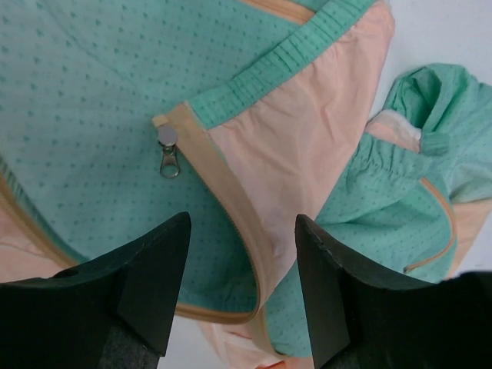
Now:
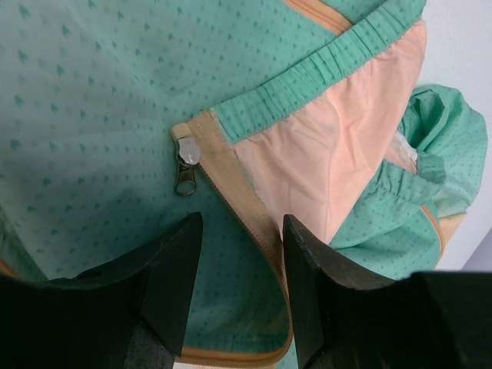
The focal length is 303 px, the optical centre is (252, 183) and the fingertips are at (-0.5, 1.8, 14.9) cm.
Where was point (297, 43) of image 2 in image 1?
[260, 35]
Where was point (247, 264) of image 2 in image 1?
[227, 231]
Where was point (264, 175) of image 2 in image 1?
[239, 154]
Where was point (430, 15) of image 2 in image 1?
out of view
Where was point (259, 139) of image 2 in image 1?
[232, 124]
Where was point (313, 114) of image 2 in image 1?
[280, 98]
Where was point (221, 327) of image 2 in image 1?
[208, 288]
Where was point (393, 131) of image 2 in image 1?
[369, 108]
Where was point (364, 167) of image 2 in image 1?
[342, 143]
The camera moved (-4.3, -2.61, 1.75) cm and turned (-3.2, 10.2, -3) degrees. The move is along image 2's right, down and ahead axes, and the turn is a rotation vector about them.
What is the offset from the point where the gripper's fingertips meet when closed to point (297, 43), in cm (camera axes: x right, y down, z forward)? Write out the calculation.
In image 1: (260, 35)
Lens distortion: small
With the camera's turn undone = (260, 35) rotated by (3.2, -10.2, 3) degrees = (214, 11)
Disparity in x = 214 - 297 = -83 px
Pixels from centre = 214 - 252 = -38 px
Depth = (focal length × move right - pixels from centre × move ahead) / disparity = (303 × (-4.3) - (-38) × 1.75) / (-83) = (-1302.9 - (-66.5)) / (-83) = -1236.4 / (-83) = 14.9 cm
Right of the camera = (x - centre x) × depth / focal length = (297 - 252) × 14.9 / 303 = 2.2 cm
Down from the camera = (y - centre y) × depth / focal length = (43 - 183) × 14.9 / 303 = -6.9 cm
From the fingertips = (right, down, depth) - fingertips = (2.2, -6.9, 14.9) - (-0.5, 1.8, 14.9) = (2.7, -8.7, 0.0) cm
If I closed now, would that point be between the fingertips? no
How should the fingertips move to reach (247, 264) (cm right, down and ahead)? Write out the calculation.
In image 1: (227, 231)
Lens distortion: small
With the camera's turn undone = (227, 231) rotated by (3.2, -10.2, 3) degrees = (170, 212)
Disparity in x = 170 - 247 = -77 px
Pixels from centre = 170 - 252 = -82 px
Depth = (focal length × move right - pixels from centre × move ahead) / disparity = (303 × (-4.3) - (-82) × 1.75) / (-77) = (-1302.9 - (-143.5)) / (-77) = -1159.4 / (-77) = 15.1 cm
Right of the camera = (x - centre x) × depth / focal length = (247 - 252) × 15.1 / 303 = -0.2 cm
Down from the camera = (y - centre y) × depth / focal length = (264 - 183) × 15.1 / 303 = 4.0 cm
From the fingertips = (right, down, depth) - fingertips = (-0.2, 4.0, 15.1) - (-0.5, 1.8, 14.9) = (0.3, 2.2, 0.2) cm
If I closed now, would that point be between the fingertips? maybe
